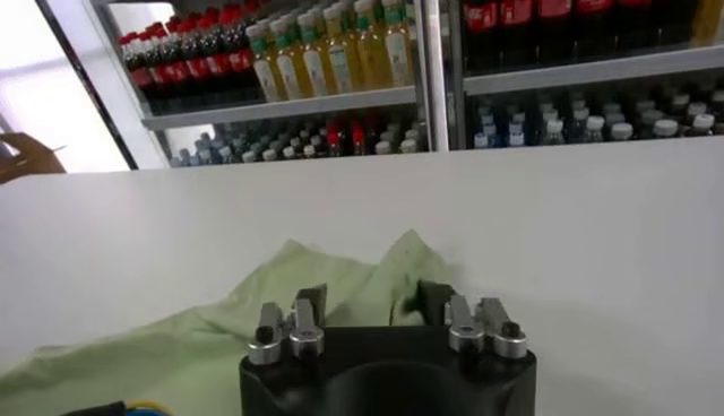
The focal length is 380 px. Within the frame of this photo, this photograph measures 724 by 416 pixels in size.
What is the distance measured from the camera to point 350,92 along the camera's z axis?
0.940 m

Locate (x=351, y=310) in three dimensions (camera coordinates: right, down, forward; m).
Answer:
(-0.010, 0.065, 0.249)

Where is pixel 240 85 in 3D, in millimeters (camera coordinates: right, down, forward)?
(-347, -352, 1032)

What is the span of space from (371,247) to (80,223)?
0.379 m

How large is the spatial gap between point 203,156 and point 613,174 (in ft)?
3.713

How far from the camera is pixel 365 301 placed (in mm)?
244

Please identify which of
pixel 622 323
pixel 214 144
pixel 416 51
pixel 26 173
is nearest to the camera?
pixel 622 323

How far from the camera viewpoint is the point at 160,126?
3.837 ft

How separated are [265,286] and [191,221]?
0.164 meters

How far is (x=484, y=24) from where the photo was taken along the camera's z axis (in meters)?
0.781

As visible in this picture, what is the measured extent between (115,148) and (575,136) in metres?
2.394

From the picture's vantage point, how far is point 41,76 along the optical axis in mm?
2053

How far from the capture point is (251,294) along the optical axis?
278mm

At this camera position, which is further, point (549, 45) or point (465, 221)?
point (549, 45)

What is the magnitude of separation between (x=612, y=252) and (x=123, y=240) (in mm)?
442

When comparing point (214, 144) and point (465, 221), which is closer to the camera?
point (465, 221)

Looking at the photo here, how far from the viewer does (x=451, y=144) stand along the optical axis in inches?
34.22

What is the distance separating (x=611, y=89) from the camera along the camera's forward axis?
0.945 m

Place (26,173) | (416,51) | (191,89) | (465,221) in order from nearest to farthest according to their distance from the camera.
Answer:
1. (465,221)
2. (416,51)
3. (191,89)
4. (26,173)

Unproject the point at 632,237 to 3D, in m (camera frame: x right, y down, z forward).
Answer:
(0.180, 0.017, 0.251)

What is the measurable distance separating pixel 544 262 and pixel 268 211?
10.00 inches

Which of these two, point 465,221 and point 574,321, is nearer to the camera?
point 574,321

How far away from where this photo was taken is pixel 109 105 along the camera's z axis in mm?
2034
